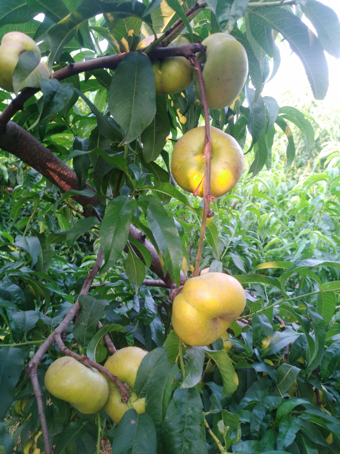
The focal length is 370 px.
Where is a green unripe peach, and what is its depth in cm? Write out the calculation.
Location: (126, 376)
Opposite edges: (117, 422), (128, 347)
Span in the image = sqrt((128 - 117)^2 + (422 - 347)^2) = 76 px
True span ≈ 7.6 cm
Depth = focal length * true span / span in the image = 370 * 7.6 / 76 = 37.0 cm
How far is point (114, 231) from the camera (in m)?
0.317
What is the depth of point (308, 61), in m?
0.354
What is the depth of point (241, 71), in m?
0.339
